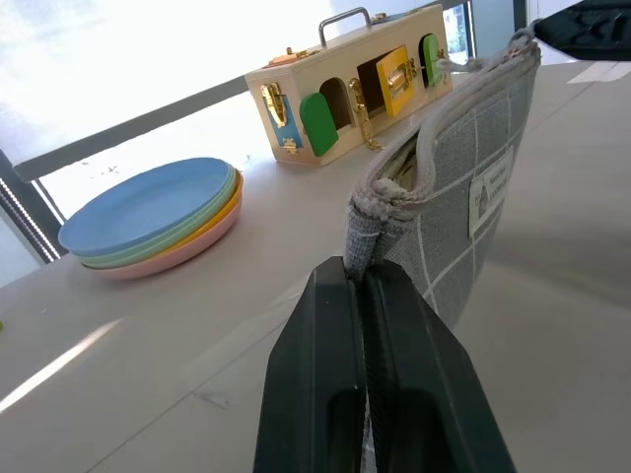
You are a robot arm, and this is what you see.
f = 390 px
In terms of distance to the camera, between the spot at [103, 86] and the pouch near [463, 197] the larger belongs to the spot at [103, 86].
The distance between the camera and the spot at [512, 147] comes out to 17.0 centimeters.
The spot at [230, 23] is at a depth of 76.8 centimeters.
